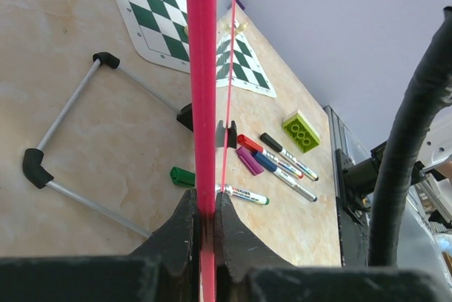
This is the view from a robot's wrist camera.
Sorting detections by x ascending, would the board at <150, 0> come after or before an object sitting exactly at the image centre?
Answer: before
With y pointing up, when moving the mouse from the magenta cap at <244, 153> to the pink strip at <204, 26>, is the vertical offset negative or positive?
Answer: positive
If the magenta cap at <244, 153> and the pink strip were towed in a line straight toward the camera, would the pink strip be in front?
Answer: yes
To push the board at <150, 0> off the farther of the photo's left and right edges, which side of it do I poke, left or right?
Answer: left
